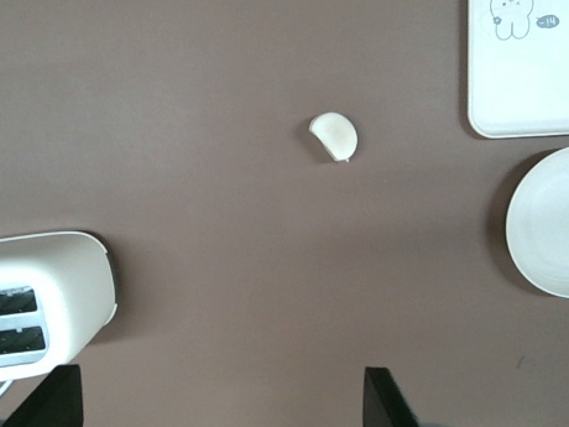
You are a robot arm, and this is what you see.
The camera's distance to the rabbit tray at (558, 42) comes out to 62.0 cm.
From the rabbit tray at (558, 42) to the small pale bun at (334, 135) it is 30.5 cm.
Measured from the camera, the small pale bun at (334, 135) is 60.1 cm away.
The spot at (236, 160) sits 61.9 cm from the camera.
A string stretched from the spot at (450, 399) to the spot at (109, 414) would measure 47.8 cm.
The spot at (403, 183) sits 63.6 cm from the camera.
